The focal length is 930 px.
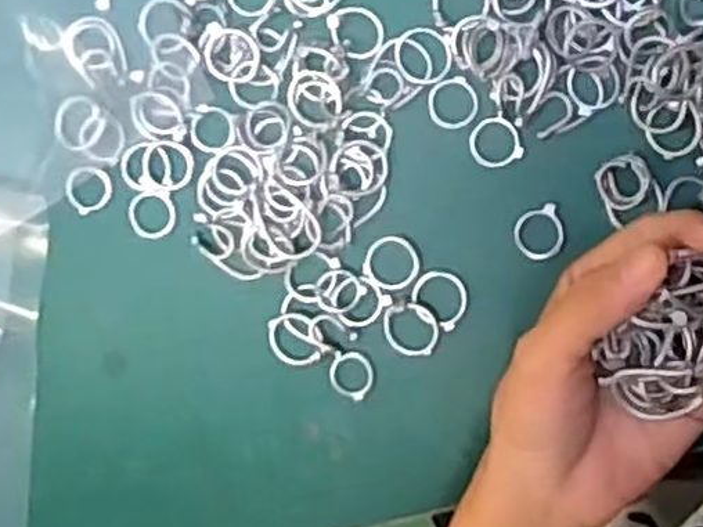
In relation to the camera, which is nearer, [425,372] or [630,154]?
[630,154]

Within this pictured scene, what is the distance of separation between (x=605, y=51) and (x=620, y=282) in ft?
0.398

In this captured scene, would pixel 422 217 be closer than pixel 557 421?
No

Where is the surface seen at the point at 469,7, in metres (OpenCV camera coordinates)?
(0.047, -0.101, 0.361)

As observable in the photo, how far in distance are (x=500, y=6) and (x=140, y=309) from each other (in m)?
0.195

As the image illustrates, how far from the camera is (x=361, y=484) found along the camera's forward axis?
0.404 meters

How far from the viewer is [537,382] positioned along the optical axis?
0.293 m

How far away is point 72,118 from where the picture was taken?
406mm

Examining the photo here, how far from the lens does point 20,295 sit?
0.420 meters

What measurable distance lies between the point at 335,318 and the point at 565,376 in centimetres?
12.7

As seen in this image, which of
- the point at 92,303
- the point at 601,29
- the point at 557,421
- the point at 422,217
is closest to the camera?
the point at 557,421

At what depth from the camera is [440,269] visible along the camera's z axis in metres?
0.380

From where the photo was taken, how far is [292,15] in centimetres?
37.7

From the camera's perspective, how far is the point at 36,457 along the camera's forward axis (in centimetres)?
43.8

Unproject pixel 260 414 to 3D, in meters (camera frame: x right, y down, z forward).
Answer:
(-0.036, 0.063, 0.410)

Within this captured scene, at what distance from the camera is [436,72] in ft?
1.208

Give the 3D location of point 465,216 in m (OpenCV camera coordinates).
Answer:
(0.047, -0.019, 0.374)

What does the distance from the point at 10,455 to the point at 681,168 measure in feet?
1.008

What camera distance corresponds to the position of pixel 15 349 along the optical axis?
42.4cm

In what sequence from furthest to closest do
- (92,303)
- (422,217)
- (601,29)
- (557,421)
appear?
(92,303) > (422,217) > (601,29) > (557,421)

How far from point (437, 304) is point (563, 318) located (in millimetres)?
106

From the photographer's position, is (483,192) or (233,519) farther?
(233,519)

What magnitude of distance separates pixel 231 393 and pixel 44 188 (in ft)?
0.370
